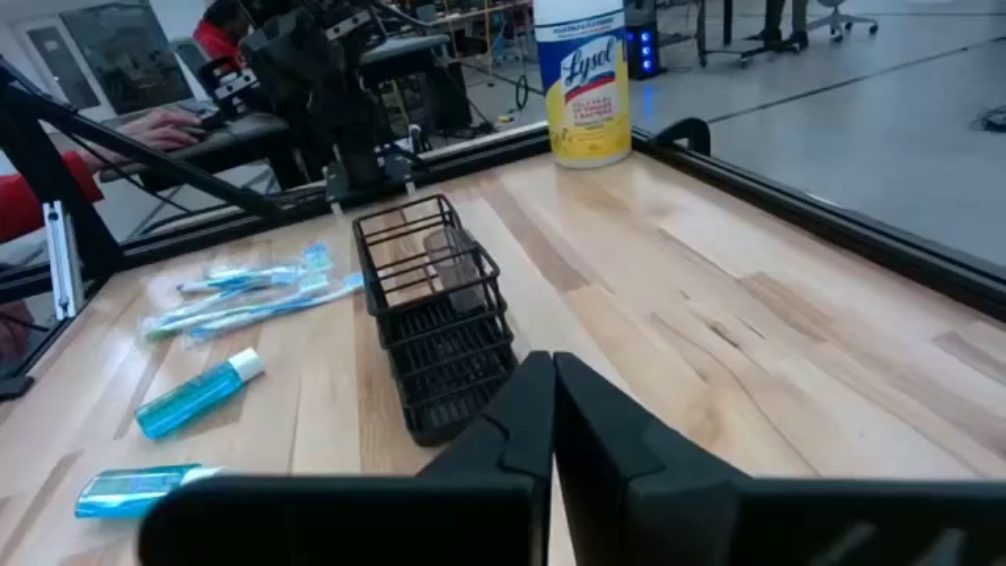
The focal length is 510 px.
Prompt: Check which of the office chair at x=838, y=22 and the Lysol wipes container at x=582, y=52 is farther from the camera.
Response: The office chair.

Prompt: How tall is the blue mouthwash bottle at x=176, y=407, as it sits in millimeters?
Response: 19 mm.

